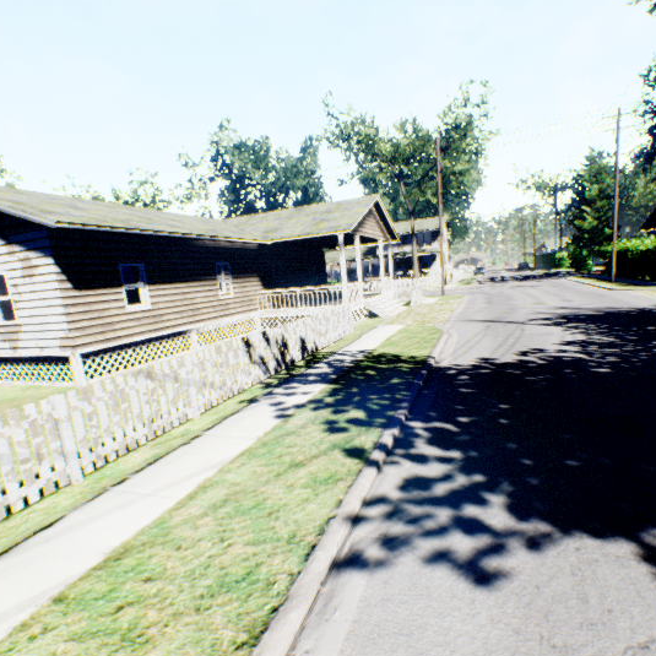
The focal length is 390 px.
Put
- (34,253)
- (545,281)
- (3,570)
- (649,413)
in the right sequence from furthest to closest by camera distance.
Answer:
1. (545,281)
2. (34,253)
3. (649,413)
4. (3,570)

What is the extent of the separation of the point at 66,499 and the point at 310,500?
3.33 meters

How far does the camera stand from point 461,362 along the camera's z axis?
10.3 meters

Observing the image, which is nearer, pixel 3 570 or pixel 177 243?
pixel 3 570

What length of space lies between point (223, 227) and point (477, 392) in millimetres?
17144

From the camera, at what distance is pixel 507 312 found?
19.1 meters

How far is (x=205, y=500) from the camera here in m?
4.52

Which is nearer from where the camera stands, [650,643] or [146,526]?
[650,643]

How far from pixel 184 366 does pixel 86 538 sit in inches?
151

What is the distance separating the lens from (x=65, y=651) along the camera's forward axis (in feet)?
8.91

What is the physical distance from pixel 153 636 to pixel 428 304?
25.0 metres

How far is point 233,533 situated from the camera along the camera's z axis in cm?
385

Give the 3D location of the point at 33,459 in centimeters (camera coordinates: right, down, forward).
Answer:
(-490, 220, 657)

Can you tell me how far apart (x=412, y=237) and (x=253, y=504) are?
4514 centimetres

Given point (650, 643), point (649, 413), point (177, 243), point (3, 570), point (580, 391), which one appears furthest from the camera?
point (177, 243)

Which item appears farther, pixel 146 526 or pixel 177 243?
pixel 177 243

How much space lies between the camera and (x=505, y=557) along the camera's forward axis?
3.30m

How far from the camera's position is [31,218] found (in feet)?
34.4

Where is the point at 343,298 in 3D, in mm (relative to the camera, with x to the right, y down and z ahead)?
(799, -1375, 18811)

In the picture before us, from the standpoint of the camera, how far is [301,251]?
1017 inches

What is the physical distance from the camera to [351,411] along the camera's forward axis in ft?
23.1

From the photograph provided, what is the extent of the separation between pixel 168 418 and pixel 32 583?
146 inches

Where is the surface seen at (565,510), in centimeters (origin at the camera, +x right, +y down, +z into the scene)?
(242, 186, 383)
